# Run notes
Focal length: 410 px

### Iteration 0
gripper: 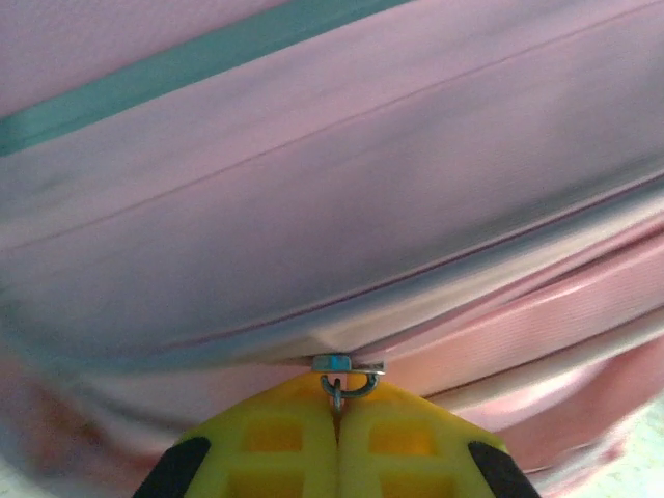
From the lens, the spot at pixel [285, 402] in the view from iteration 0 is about 0.075m away.

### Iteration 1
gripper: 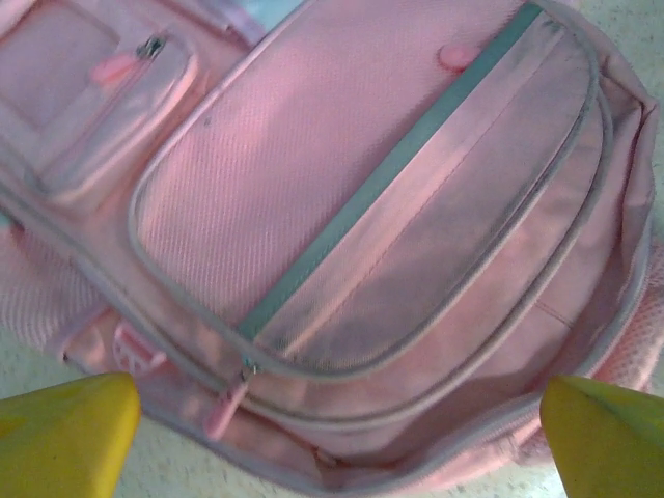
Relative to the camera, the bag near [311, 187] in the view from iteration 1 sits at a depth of 0.184m.
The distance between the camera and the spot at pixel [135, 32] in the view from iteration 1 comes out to 0.221m.
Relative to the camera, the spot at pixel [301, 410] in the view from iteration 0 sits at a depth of 0.072m.
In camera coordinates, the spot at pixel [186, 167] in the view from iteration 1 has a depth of 0.188m.
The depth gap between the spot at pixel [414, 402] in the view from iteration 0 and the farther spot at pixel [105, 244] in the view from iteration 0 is 0.026m.
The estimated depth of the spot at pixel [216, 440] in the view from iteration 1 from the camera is 0.186m.
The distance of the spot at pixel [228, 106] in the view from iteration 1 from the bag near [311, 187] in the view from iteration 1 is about 0.060m.
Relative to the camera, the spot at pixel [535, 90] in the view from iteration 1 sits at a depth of 0.189m.
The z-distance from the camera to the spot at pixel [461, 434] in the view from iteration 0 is 0.064m.
